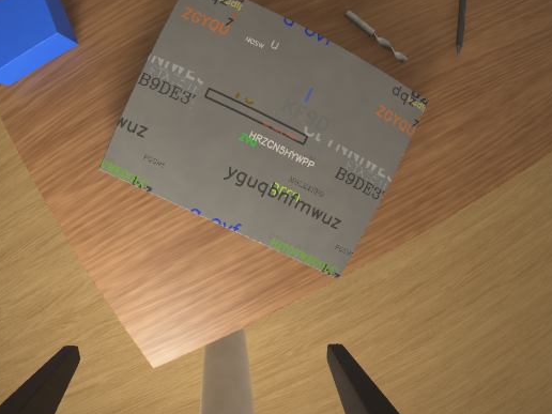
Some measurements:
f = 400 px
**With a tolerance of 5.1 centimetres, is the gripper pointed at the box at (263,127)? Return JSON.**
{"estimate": false}

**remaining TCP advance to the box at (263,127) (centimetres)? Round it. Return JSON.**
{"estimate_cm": 25}

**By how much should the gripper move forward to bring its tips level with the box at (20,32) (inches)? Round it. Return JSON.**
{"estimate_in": 9}

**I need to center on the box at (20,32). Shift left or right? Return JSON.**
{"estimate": "left"}

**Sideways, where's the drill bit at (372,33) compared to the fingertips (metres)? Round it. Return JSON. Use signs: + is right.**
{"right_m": 0.16}

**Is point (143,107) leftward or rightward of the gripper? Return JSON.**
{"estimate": "left"}

